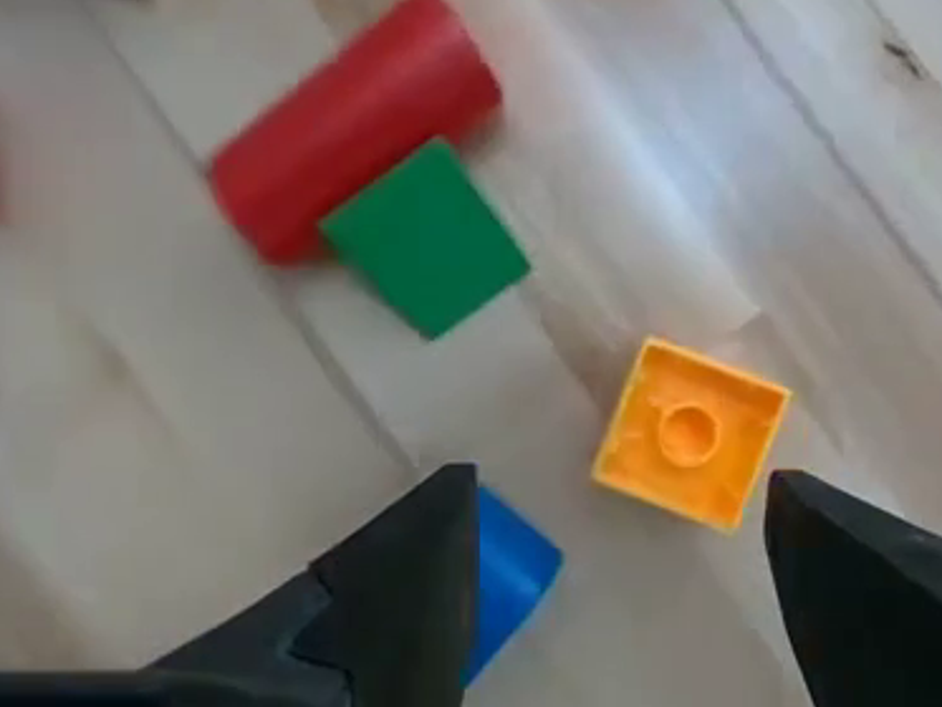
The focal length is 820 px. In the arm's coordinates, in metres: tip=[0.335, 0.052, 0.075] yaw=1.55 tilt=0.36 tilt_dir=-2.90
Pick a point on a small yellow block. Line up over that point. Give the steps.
Small yellow block: at (700, 410)
Spot straight below the gripper: (639, 447)
Gap right in the image ≈ 0.012 m
Gap up in the image ≈ 0.008 m
Image right, in the arm's axes = (cos(yaw), sin(yaw)) = (cos(1.55), sin(1.55)) = (0.021, 1.000)
Image up, in the arm's axes = (-sin(yaw), cos(yaw)) = (-1.000, 0.021)
Move = gap right × image right + gap up × image up = 0.012 × (0.021, 1.000) + 0.008 × (-1.000, 0.021) = (-0.008, 0.012) m
New position = tip + move = (0.335, 0.052) + (-0.008, 0.012) = (0.327, 0.064) m
Length of the move = √((-0.008)² + 0.012²) = 0.014 m
Lined up before the move (within 0.02 m)? 0.014 < 0.02, so yes
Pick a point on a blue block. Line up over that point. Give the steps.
Blue block: at (521, 559)
Spot straight below the gripper: (639, 447)
Gap right in the image ≈ -0.025 m
Gap up in the image ≈ -0.025 m
Image right, in the arm's axes = (cos(yaw), sin(yaw)) = (cos(1.55), sin(1.55)) = (0.021, 1.000)
Image up, in the arm's axes = (-sin(yaw), cos(yaw)) = (-1.000, 0.021)
Move = gap right × image right + gap up × image up = -0.025 × (0.021, 1.000) + (-0.025) × (-1.000, 0.021) = (0.024, -0.026) m
New position = tip + move = (0.335, 0.052) + (0.024, -0.026) = (0.359, 0.026) m
Length of the move = √(0.024² + (-0.026)²) = 0.035 m
Lined up before the move (within 0.02 m)? 0.035 ≥ 0.02, so no
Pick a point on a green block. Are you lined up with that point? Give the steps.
Green block: at (420, 233)
Spot straight below the gripper: (639, 447)
Gap right in the image ≈ -0.046 m
Gap up in the image ≈ 0.045 m
Image right, in the arm's axes = (cos(yaw), sin(yaw)) = (cos(1.55), sin(1.55)) = (0.021, 1.000)
Image up, in the arm's axes = (-sin(yaw), cos(yaw)) = (-1.000, 0.021)
Move = gap right × image right + gap up × image up = -0.046 × (0.021, 1.000) + 0.045 × (-1.000, 0.021) = (-0.046, -0.045) m
New position = tip + move = (0.335, 0.052) + (-0.046, -0.045) = (0.289, 0.007) m
Length of the move = √((-0.046)² + (-0.045)²) = 0.064 m
Lined up (within 0.02 m)? 0.064 ≥ 0.02, so no
